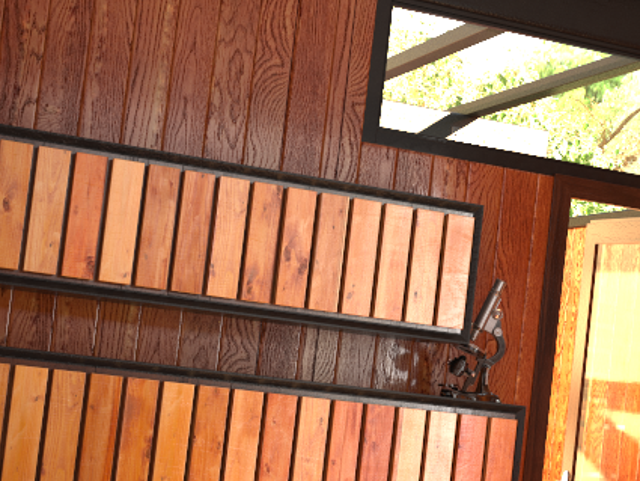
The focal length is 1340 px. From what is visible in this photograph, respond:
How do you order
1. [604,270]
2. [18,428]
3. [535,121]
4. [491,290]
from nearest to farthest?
1. [18,428]
2. [491,290]
3. [535,121]
4. [604,270]

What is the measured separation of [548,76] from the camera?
4211mm

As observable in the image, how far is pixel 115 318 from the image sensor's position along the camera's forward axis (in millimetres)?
3648

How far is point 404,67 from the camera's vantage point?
403cm

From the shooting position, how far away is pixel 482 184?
13.4ft

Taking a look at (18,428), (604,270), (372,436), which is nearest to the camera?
(18,428)

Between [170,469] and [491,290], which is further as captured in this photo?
[491,290]

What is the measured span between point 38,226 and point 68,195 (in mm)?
118

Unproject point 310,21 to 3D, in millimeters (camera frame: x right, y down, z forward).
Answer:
(-27, -632, 3906)

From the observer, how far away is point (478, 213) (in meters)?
3.74

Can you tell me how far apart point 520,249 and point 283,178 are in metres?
0.93

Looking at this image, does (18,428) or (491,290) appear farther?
(491,290)

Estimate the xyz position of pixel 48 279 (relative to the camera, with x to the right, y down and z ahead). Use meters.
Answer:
(-0.67, 0.10, 3.30)

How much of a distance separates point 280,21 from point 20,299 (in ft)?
3.58

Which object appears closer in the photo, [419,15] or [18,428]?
[18,428]

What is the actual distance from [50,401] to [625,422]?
228 cm

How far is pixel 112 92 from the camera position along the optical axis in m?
3.68

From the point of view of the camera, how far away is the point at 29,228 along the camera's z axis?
326 cm

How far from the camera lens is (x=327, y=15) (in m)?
3.93

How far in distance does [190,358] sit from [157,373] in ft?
1.10

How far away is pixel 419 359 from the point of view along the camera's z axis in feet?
13.0

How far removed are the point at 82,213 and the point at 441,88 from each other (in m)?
1.29

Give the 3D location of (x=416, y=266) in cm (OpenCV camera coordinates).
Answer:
(26, 7, 363)
